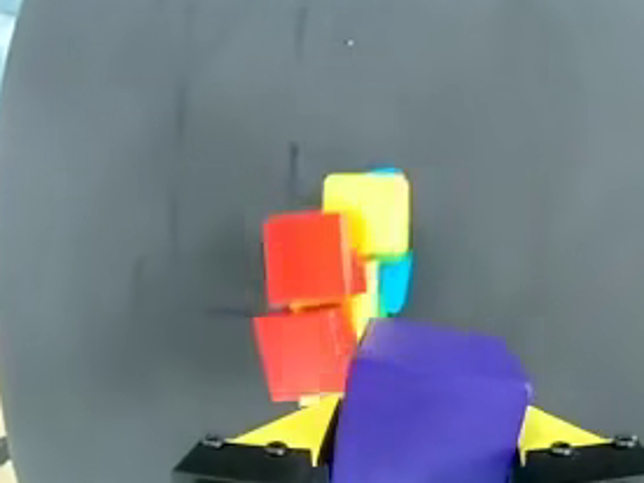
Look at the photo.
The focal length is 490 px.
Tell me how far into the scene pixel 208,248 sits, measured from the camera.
31.0 cm
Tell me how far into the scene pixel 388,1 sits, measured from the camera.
27.8 cm
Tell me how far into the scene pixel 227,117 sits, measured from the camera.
30.6 cm
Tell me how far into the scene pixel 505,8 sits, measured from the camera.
25.8 cm
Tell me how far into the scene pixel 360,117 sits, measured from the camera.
28.3 cm
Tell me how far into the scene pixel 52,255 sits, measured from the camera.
34.9 cm
